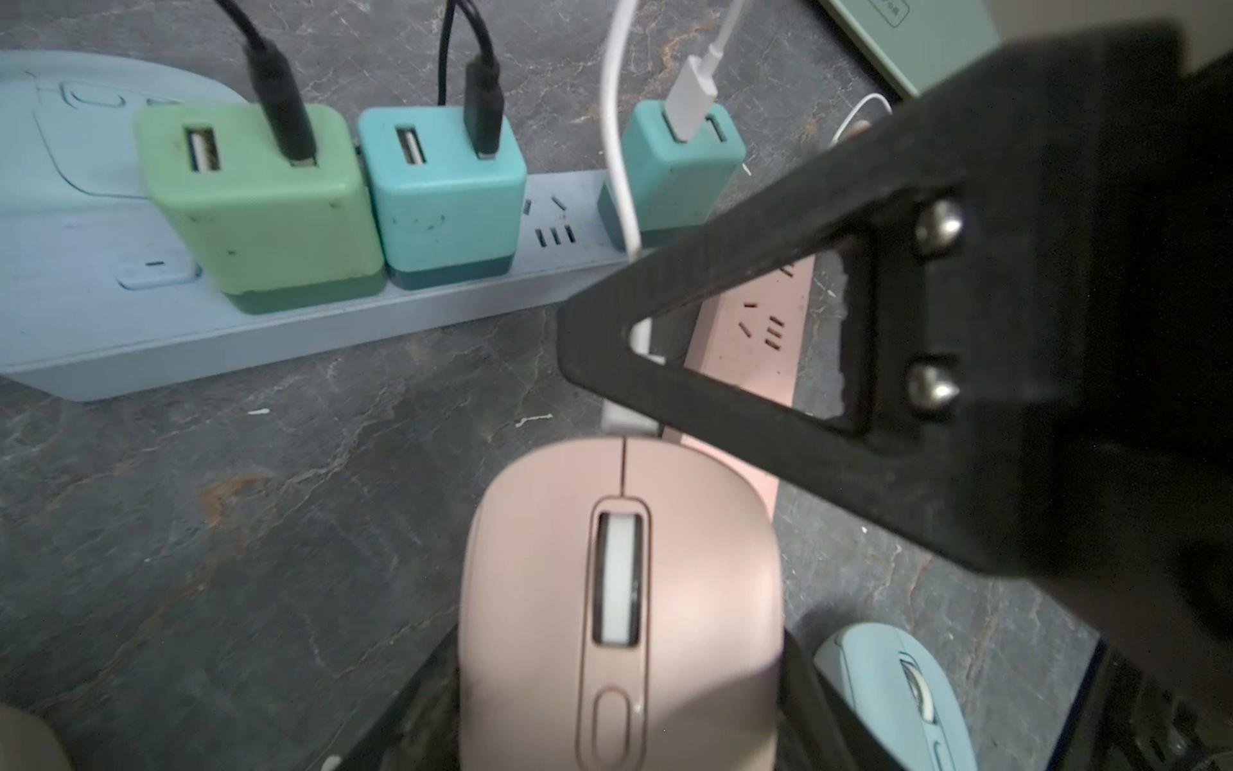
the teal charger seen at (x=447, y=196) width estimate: 1.6 inches.
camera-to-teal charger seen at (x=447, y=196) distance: 4.5 inches.
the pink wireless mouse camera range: 2.9 inches.
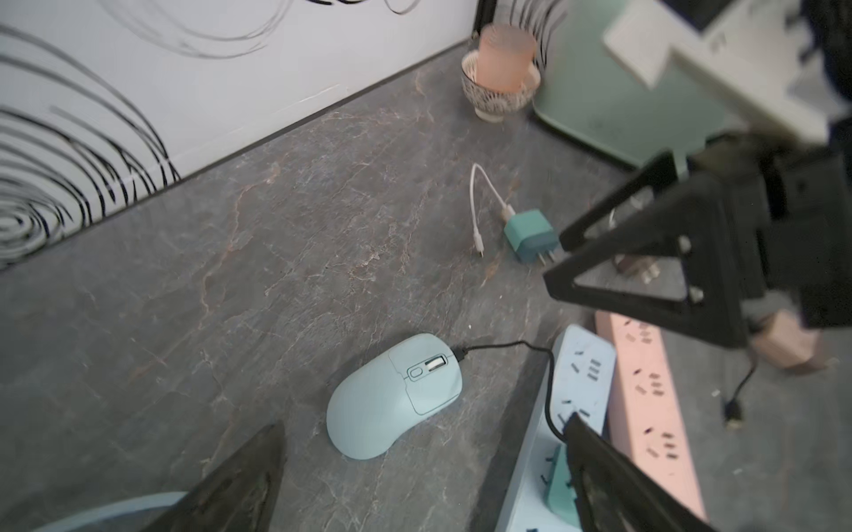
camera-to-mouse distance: 8.7 inches.
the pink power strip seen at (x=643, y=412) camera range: 9.0 inches.
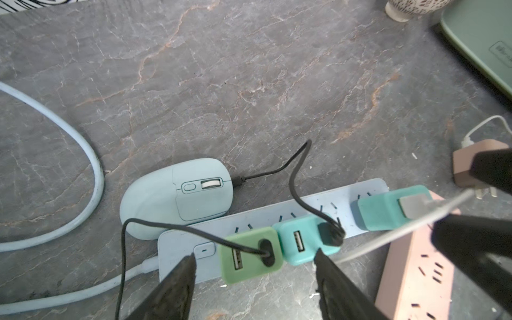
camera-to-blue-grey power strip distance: 6.1 inches.
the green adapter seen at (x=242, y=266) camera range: 4.5 inches.
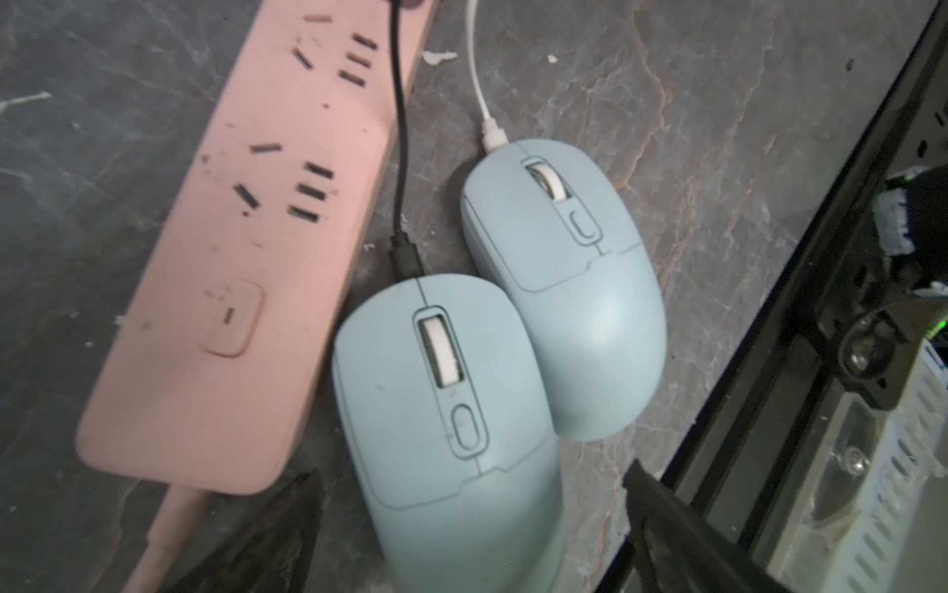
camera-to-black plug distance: 4.4 inches.
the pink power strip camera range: 3.2 inches.
